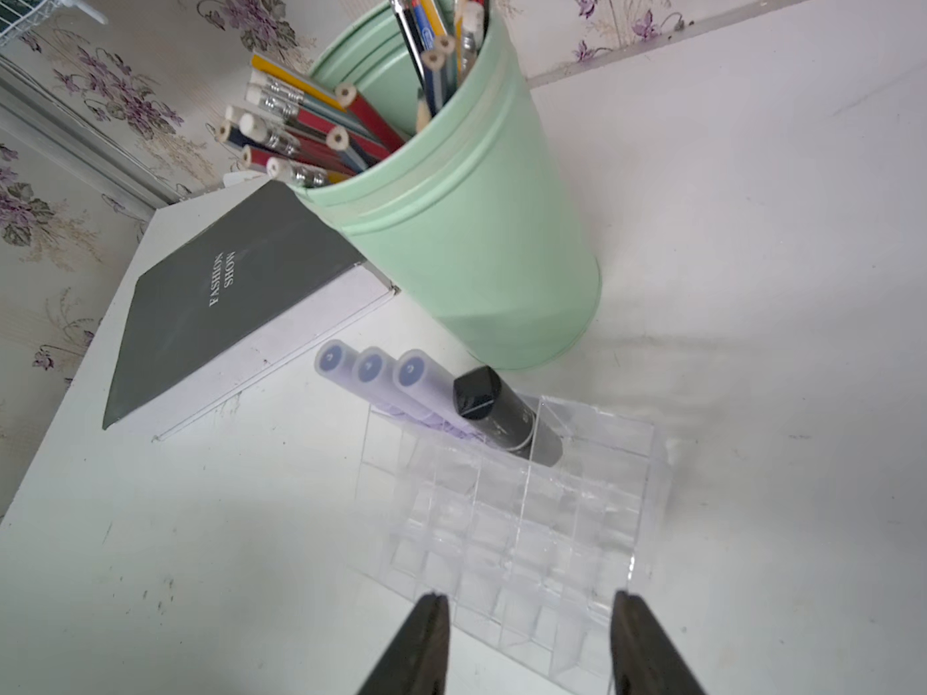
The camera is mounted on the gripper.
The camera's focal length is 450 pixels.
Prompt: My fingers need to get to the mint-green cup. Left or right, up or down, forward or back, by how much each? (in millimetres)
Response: The gripper-frame move from the fingertips to the mint-green cup is 25 mm to the left, 58 mm up and 118 mm forward.

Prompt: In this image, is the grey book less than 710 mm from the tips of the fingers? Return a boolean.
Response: True

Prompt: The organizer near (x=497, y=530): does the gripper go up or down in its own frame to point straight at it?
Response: For pointing at the organizer near (x=497, y=530), the required vertical shift in the gripper's frame is down.

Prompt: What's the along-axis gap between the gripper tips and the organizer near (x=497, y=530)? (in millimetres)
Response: Moving straight along its axis, the tool tip reaches the level of the organizer near (x=497, y=530) after 118 mm.

